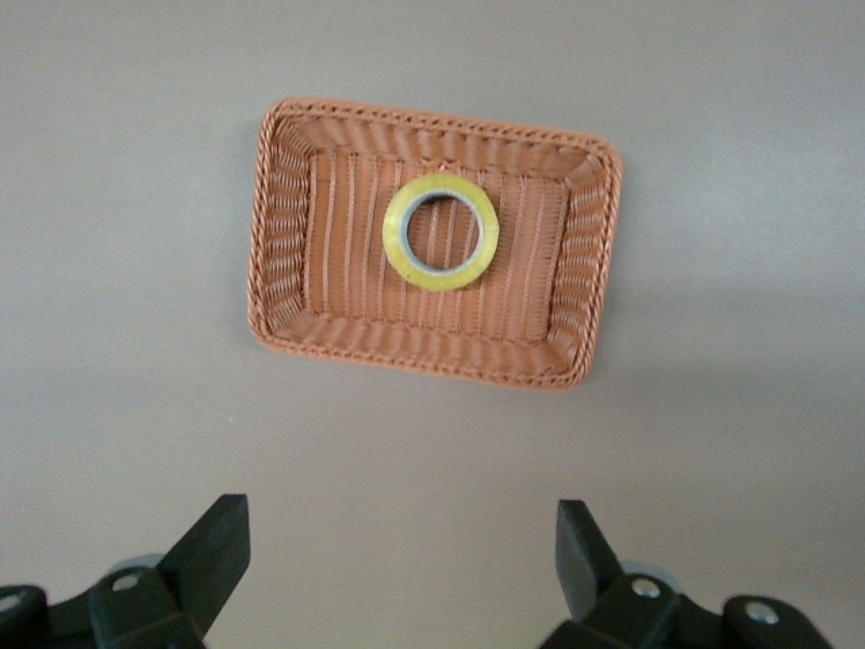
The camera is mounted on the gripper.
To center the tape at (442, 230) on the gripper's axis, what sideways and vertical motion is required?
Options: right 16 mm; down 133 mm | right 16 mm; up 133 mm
right 16 mm; up 133 mm
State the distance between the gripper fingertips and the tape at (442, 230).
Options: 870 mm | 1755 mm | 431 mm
431 mm
